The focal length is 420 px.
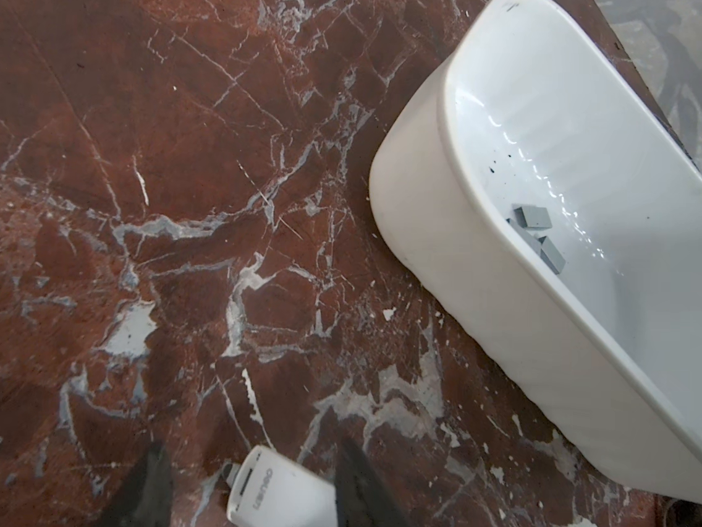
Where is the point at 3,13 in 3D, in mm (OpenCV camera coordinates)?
(-134, -90, 128)

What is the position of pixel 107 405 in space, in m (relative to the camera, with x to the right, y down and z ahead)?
(-0.080, 0.044, 0.127)

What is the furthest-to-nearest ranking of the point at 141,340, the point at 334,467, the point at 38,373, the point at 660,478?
1. the point at 660,478
2. the point at 334,467
3. the point at 141,340
4. the point at 38,373

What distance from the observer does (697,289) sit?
1.022 ft

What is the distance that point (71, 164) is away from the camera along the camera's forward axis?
5.26 inches

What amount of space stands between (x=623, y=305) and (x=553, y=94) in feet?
0.46

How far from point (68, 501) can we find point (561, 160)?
0.31 m

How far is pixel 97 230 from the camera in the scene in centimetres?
13.5

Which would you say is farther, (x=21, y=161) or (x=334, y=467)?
(x=334, y=467)

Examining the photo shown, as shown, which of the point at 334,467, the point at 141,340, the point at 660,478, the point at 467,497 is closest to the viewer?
the point at 141,340

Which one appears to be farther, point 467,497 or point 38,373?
point 467,497

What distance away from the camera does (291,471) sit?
0.14 meters

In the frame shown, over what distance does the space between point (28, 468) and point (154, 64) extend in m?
0.15

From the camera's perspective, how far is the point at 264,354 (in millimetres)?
166

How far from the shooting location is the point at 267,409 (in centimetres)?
16.2

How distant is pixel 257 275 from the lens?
0.17m

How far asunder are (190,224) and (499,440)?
0.18m

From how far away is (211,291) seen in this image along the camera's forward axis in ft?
0.52

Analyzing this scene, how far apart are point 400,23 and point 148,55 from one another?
17.9 cm

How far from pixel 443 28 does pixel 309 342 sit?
24.3 centimetres

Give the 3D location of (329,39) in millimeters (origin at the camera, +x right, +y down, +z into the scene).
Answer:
(-14, -121, 235)

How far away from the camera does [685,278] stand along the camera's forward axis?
31.4cm

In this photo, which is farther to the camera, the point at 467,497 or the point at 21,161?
the point at 467,497
